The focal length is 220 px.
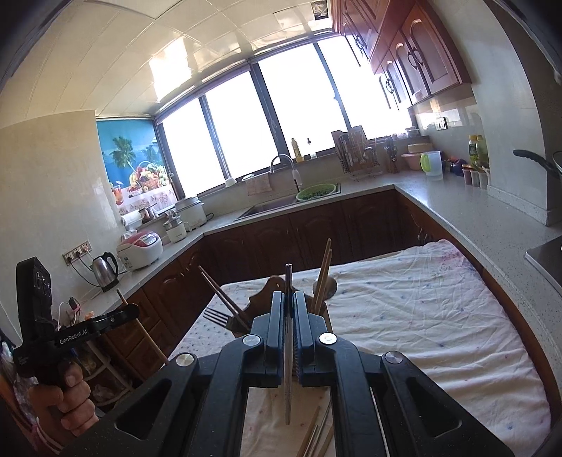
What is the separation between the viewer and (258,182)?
192.3 centimetres

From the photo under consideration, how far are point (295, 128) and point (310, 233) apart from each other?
1.10m

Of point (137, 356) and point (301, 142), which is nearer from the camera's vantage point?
point (137, 356)

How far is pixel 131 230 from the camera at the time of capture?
1499mm

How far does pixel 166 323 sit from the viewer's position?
1104 millimetres

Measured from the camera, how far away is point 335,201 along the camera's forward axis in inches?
51.68

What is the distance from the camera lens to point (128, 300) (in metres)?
0.90

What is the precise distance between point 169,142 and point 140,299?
79.27 inches

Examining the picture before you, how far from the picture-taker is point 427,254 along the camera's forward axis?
0.51 metres

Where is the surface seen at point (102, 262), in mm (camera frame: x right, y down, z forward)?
(-1190, 134, 1031)

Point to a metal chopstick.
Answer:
[288, 345]

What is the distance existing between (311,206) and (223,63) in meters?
1.79

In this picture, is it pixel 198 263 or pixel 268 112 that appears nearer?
pixel 198 263

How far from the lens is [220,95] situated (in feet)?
6.08

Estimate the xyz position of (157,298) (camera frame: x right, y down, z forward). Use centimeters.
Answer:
(-76.2, 33.9, 110.0)

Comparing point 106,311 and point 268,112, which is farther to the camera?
point 268,112

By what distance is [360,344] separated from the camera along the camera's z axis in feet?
1.16

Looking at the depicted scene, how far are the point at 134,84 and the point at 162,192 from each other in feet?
4.11
